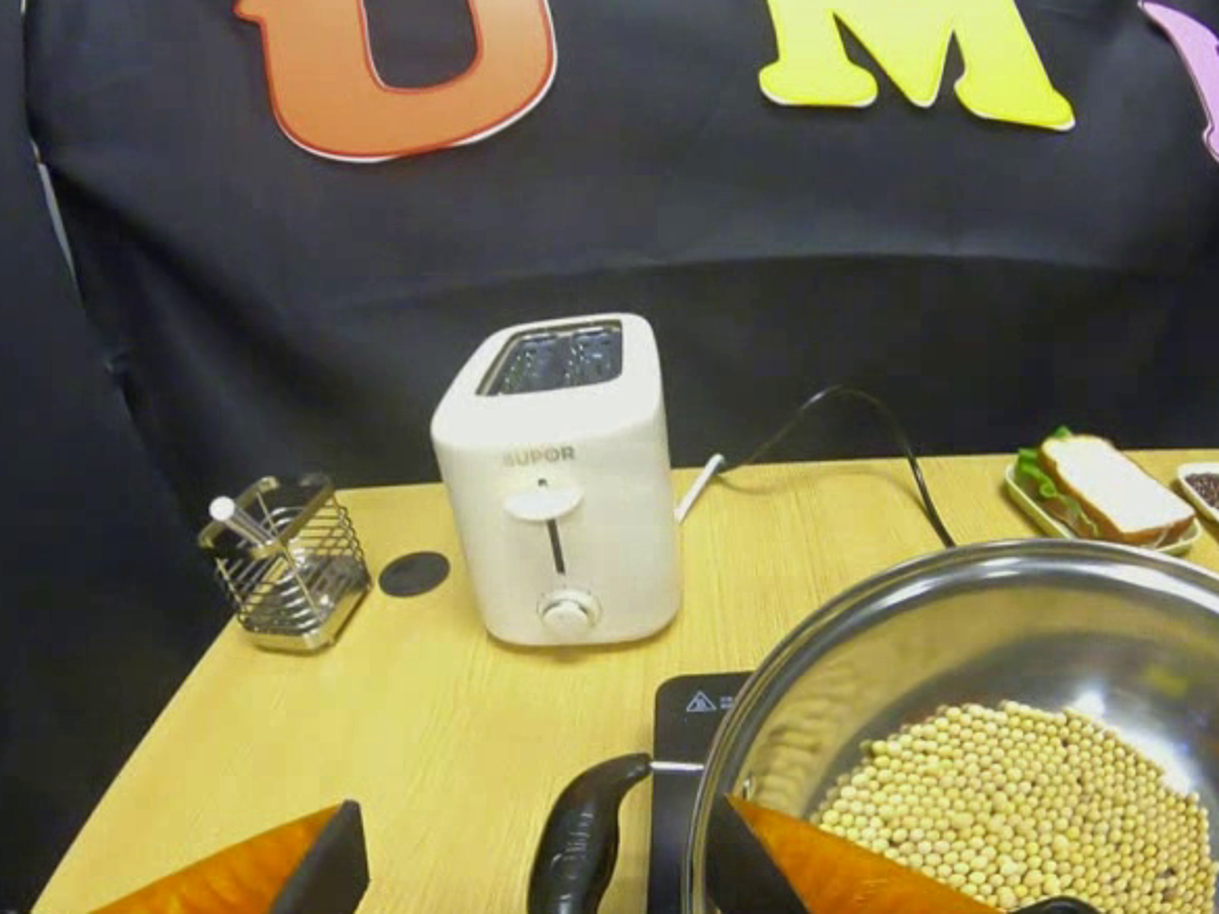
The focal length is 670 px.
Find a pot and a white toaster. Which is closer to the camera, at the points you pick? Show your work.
Pot: at (1096, 627), depth ≈ 19.7 cm
White toaster: at (547, 418), depth ≈ 29.8 cm
Comparison: 19.7 < 29.8
Closer: pot
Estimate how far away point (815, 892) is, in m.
0.099
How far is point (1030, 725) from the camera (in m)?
0.202
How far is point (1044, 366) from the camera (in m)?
0.506
